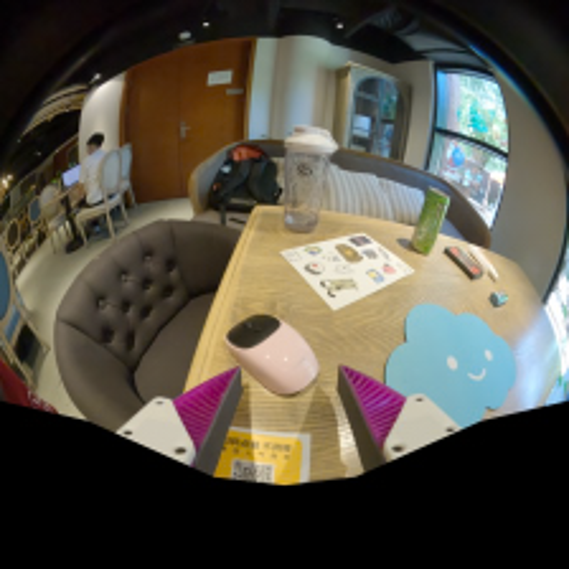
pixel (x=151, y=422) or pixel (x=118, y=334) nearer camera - pixel (x=151, y=422)
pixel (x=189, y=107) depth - 195.7 cm
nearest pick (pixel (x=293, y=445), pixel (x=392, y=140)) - pixel (x=293, y=445)
